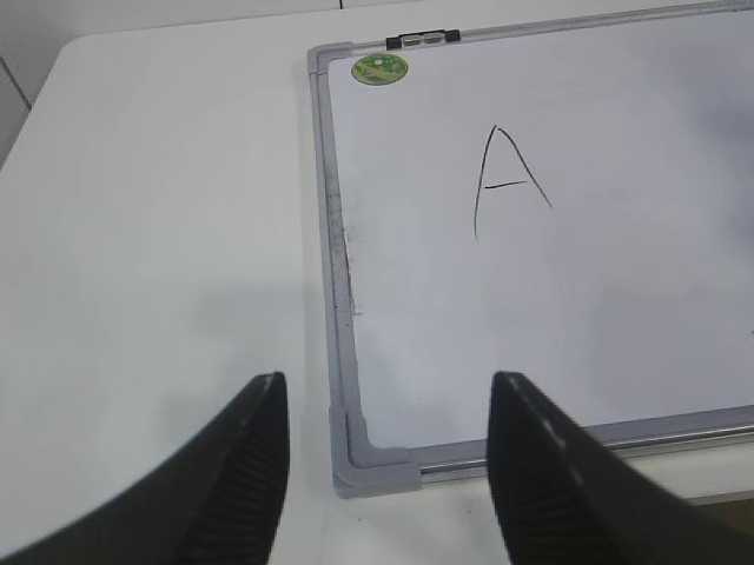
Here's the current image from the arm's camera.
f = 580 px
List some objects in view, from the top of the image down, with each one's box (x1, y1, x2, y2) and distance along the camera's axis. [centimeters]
- whiteboard with gray frame: [310, 1, 754, 496]; 43.4 cm
- green oval magnet: [352, 54, 409, 86]; 57.1 cm

